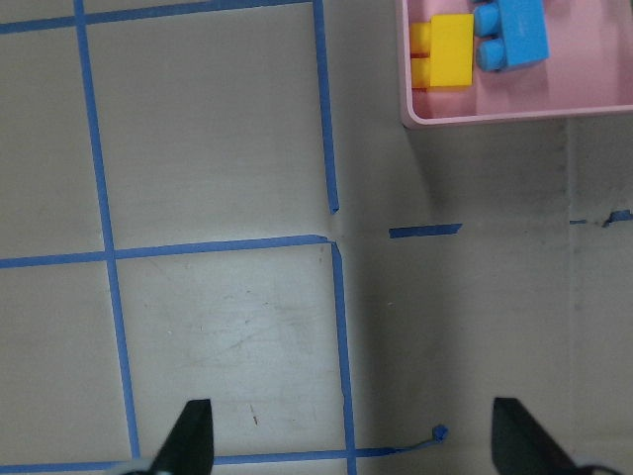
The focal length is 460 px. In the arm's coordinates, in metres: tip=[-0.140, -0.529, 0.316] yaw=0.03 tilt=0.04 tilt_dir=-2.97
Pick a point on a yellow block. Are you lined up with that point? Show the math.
Yellow block: at (454, 50)
Spot straight below the gripper: (344, 258)
Gap right in the image ≈ 0.101 m
Gap up in the image ≈ 0.201 m
Image right, in the arm's axes = (cos(yaw), sin(yaw)) = (cos(0.03), sin(0.03)) = (1.000, 0.030)
Image up, in the arm's axes = (-sin(yaw), cos(yaw)) = (-0.030, 1.000)
Move = gap right * image right + gap up * image up = 0.101 * (1.000, 0.030) + 0.201 * (-0.030, 1.000) = (0.095, 0.204) m
Target = tip + move = (-0.140, -0.529) + (0.095, 0.204) = (-0.045, -0.325) m
Length of the move = sqrt(0.095^2 + 0.204^2) = 0.225 m
Lined up (within 0.02 m)? 0.225 >= 0.02, so no
